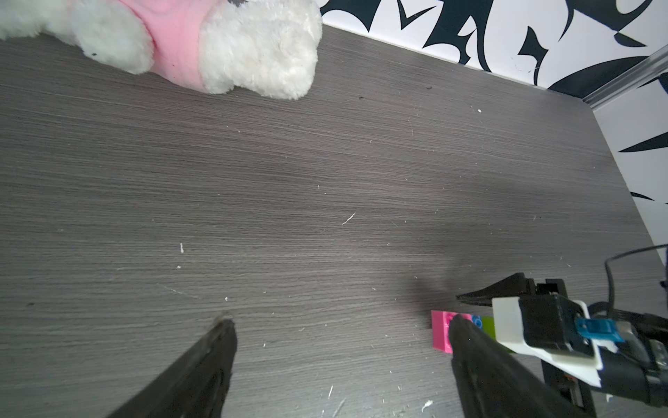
Operator: Quick one: depth of the spot at (575, 403)?
Robot: 19.4 centimeters.
Operator: please estimate depth for the spot at (466, 152)
Robot: Its depth is about 41.6 centimeters.
Operator: Tell me how far it is between the spot at (575, 403) and the spot at (466, 152).
Robot: That's roughly 32.8 centimeters.
